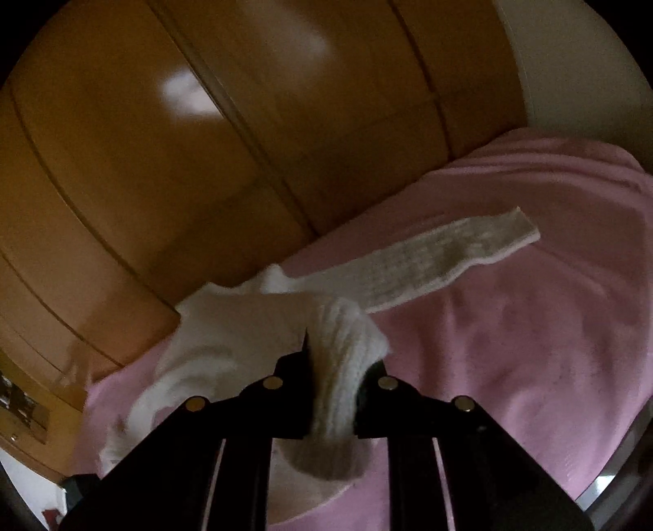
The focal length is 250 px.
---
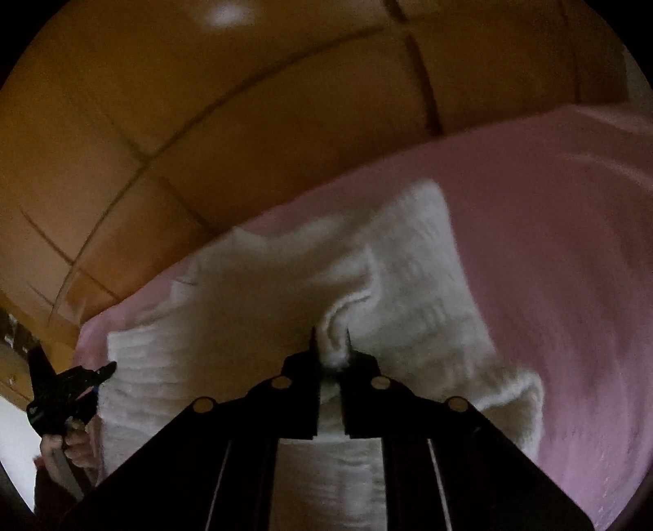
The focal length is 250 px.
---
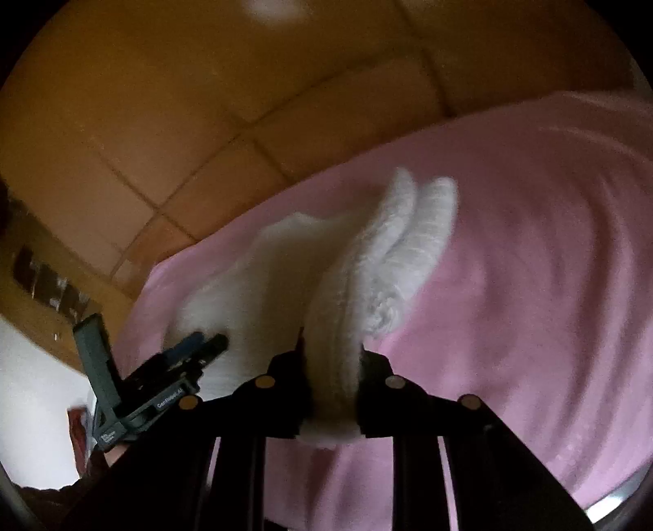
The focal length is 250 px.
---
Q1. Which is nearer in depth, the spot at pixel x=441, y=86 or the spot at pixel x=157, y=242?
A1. the spot at pixel x=441, y=86

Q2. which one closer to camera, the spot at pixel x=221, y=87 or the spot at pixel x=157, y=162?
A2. the spot at pixel x=221, y=87

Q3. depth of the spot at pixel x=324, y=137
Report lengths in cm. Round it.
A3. about 43 cm

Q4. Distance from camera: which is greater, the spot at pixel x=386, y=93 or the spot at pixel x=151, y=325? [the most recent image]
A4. the spot at pixel x=151, y=325

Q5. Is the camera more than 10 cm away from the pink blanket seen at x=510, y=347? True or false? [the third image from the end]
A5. true

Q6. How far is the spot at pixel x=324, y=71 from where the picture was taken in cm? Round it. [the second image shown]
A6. about 22 cm

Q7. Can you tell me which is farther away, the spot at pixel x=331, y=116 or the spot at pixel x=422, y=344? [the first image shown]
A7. the spot at pixel x=331, y=116

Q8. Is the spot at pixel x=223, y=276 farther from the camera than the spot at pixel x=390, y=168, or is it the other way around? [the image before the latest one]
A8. the spot at pixel x=390, y=168

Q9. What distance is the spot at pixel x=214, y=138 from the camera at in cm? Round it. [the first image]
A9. about 39 cm

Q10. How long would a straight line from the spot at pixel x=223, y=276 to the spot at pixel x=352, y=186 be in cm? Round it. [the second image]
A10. about 18 cm

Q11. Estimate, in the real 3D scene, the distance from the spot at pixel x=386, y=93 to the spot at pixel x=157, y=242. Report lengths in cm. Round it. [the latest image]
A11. about 70 cm

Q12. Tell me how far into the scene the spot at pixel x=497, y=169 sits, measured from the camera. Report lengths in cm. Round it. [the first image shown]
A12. about 43 cm

